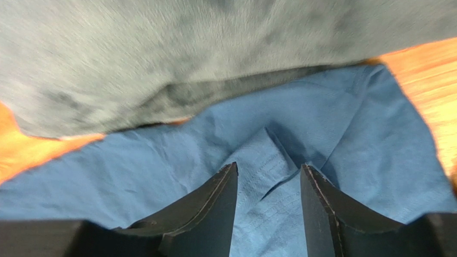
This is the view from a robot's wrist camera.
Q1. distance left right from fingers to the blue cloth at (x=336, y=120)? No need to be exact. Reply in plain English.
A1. Measured sideways from the fingers, the position of the blue cloth at (x=336, y=120) is 5 centimeters right.

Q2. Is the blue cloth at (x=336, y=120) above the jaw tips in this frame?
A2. Yes.

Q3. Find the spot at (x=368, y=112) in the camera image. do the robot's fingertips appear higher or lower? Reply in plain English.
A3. In the camera image, the robot's fingertips appear lower than the spot at (x=368, y=112).

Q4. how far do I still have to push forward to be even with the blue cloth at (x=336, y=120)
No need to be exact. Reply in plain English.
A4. The approach-axis offset between the TCP and the blue cloth at (x=336, y=120) is 6 centimeters.

